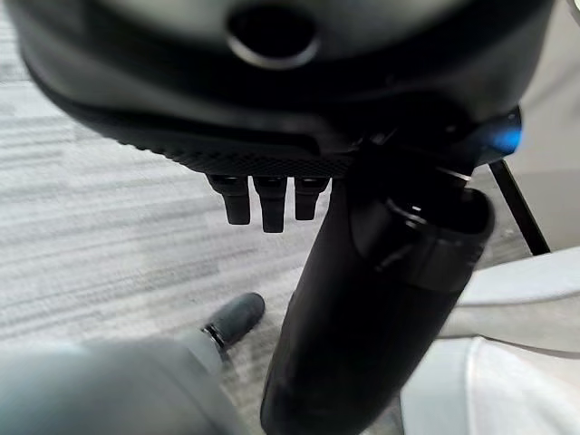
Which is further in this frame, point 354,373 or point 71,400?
point 71,400

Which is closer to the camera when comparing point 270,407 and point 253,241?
point 270,407

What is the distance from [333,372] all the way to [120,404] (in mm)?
138

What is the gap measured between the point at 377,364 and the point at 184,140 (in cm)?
7.8

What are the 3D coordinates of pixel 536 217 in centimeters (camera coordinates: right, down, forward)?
(74.0, -3.4, 86.9)

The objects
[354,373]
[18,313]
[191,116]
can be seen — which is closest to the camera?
[191,116]

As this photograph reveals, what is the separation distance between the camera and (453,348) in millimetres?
352

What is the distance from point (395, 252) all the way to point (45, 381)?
182 millimetres

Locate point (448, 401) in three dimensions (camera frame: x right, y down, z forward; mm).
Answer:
(187, 222, 355)

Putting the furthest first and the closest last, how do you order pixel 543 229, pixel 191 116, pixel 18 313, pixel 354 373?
1. pixel 543 229
2. pixel 18 313
3. pixel 354 373
4. pixel 191 116

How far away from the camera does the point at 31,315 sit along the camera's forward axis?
481 mm

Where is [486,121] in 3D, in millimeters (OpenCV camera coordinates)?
(40, -23, 59)

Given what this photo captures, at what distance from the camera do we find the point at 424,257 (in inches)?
2.46

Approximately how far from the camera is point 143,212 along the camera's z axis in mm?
573

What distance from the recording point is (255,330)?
0.560 meters

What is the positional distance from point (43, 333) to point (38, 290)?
0.078 m

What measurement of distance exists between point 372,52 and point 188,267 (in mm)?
582

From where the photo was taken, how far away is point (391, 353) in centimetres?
7.6

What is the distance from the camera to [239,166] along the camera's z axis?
0.268 ft

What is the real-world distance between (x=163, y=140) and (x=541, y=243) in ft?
3.303

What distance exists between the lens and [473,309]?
0.334m

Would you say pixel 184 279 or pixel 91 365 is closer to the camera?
pixel 91 365

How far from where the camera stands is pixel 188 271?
1.843 feet
